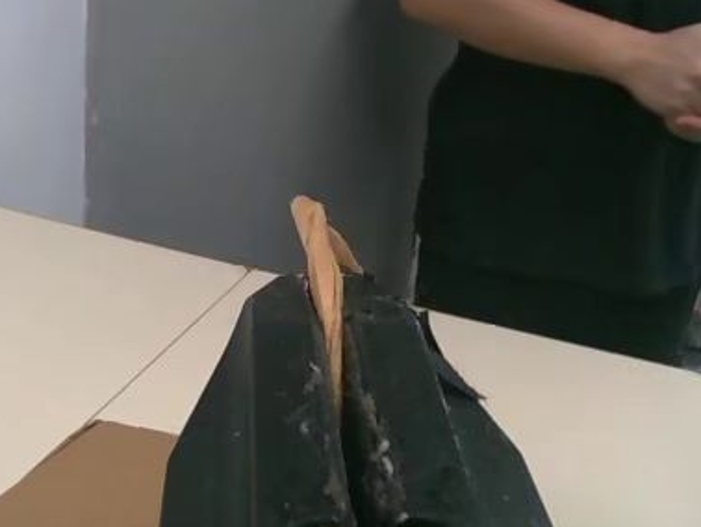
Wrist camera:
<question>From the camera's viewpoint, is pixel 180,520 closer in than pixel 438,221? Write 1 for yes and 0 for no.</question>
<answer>1</answer>
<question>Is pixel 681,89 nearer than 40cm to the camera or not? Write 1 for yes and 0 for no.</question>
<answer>0</answer>
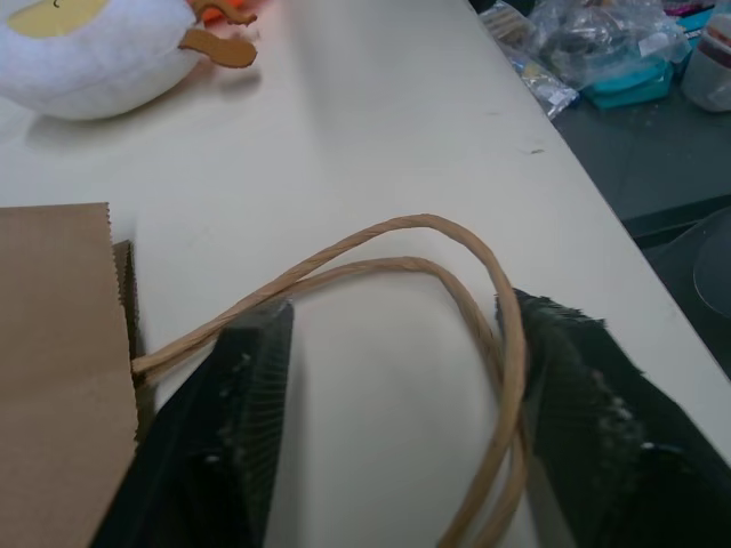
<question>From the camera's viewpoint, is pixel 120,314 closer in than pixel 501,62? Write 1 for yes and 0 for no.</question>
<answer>1</answer>
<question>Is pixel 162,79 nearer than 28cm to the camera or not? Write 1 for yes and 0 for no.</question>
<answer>1</answer>
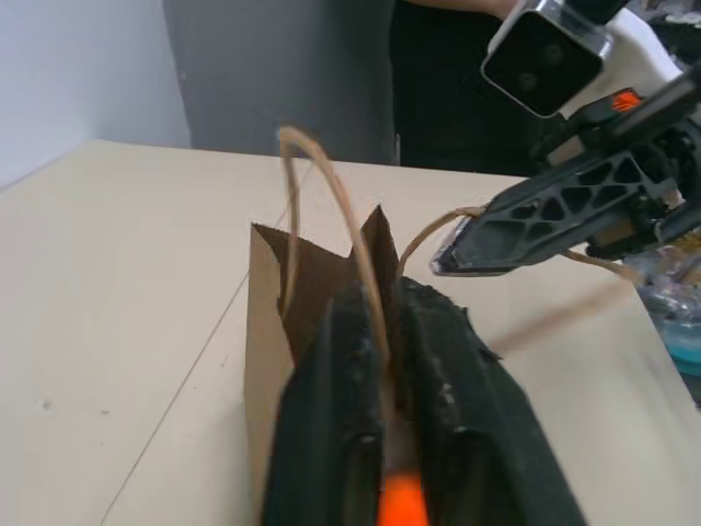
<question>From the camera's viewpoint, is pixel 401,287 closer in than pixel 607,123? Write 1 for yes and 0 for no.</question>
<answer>1</answer>
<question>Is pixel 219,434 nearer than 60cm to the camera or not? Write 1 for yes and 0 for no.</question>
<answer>1</answer>
